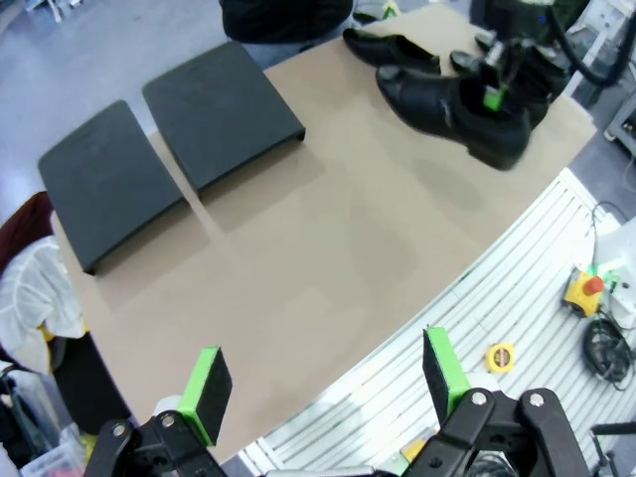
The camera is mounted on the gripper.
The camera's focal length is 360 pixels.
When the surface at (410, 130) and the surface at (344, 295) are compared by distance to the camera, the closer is the surface at (344, 295).
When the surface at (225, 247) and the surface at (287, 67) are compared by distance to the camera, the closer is the surface at (225, 247).
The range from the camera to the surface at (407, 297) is 55.9 cm.
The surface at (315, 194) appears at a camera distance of 62.5 cm.
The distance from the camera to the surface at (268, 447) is 59.5 cm.
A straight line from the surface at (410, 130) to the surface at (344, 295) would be 36.1 cm long.
